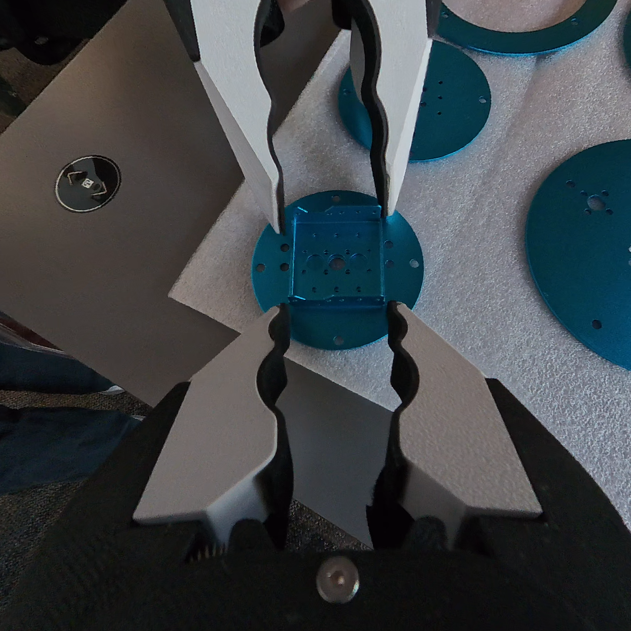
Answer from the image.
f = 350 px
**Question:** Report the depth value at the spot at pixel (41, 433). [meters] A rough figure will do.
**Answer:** 0.58 m

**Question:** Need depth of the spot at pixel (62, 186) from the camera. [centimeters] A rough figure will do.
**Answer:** 20 cm

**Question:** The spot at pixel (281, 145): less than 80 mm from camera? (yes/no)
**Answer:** No

